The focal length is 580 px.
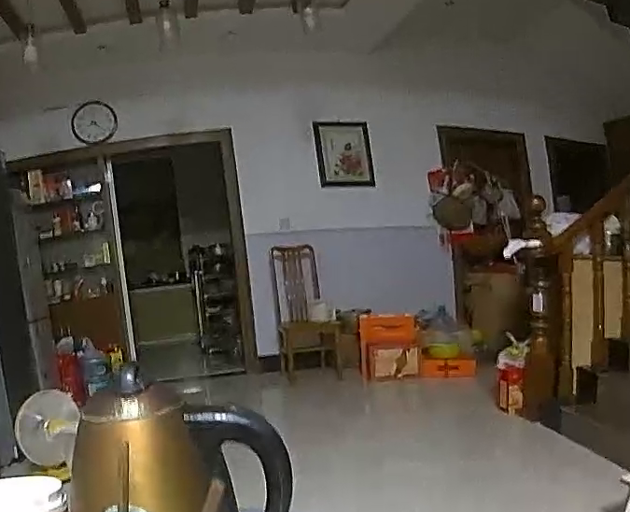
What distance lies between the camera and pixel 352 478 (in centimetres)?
228.2

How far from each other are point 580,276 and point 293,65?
2966mm

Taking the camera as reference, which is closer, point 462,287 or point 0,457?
point 0,457

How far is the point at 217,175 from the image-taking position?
495.2 cm

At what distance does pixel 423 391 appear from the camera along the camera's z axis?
374.7cm

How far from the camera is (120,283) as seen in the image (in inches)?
181.68

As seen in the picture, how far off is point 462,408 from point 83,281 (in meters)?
3.163

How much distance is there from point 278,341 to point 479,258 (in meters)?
2.018

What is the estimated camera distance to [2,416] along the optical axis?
251.5cm

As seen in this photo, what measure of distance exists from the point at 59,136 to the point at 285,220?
200.1cm

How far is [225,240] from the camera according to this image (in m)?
5.036

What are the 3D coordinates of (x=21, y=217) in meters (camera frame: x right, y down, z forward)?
(-1.906, -0.351, 3.499)

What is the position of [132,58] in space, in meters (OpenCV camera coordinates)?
(-1.370, -1.719, 4.444)

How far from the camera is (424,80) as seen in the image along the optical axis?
5.110 metres

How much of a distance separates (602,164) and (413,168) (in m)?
2.240

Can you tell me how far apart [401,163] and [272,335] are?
192.3cm

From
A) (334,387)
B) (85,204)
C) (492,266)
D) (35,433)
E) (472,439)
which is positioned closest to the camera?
(35,433)

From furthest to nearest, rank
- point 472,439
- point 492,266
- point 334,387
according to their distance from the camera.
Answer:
point 492,266
point 334,387
point 472,439

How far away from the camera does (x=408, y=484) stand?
221.6 cm

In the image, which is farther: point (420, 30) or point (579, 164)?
point (579, 164)

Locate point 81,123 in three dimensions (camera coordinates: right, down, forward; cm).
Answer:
(-183.6, -119.9, 447.6)

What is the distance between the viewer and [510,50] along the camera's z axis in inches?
208.08
